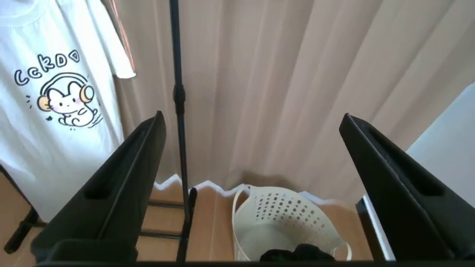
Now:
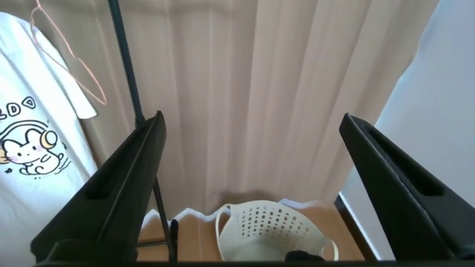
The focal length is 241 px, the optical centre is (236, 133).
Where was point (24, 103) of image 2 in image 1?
[70, 56]
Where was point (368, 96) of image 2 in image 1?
[423, 99]
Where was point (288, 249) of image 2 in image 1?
[299, 240]
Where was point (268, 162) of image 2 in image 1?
[296, 151]
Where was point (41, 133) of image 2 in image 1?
[81, 87]
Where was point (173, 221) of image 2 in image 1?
[193, 189]
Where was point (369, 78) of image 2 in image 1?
[430, 79]
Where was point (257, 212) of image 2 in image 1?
[275, 198]
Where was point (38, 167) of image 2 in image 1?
[75, 119]
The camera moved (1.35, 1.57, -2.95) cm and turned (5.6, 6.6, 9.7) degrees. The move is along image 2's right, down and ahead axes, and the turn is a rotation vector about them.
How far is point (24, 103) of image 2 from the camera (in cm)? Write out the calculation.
Match in image 1: (70, 56)
Lens distortion: too large to triangulate
Depth ≈ 66.3 cm
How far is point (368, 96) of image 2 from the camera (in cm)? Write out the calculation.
Match in image 1: (423, 99)
Lens distortion: small
Corrected for the turn = (423, 99) rotated by (-5.6, -6.6, -9.7) degrees = (374, 98)
Shift in x = 374 − 368 = 6 px, too small to triangulate
Depth ≈ 105.3 cm
